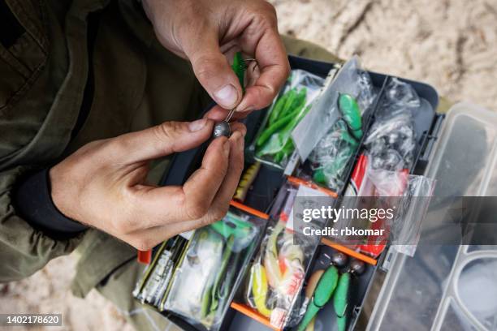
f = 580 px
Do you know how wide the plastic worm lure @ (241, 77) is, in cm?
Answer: 1.3 centimetres
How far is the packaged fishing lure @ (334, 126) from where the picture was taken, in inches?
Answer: 20.4 inches
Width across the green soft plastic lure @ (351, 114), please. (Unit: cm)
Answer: 1.5 centimetres
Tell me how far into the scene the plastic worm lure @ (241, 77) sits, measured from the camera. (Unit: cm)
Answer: 41.9 centimetres
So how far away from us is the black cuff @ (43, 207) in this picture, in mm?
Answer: 414 millimetres
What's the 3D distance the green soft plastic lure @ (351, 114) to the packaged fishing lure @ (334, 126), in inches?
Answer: 0.9 inches
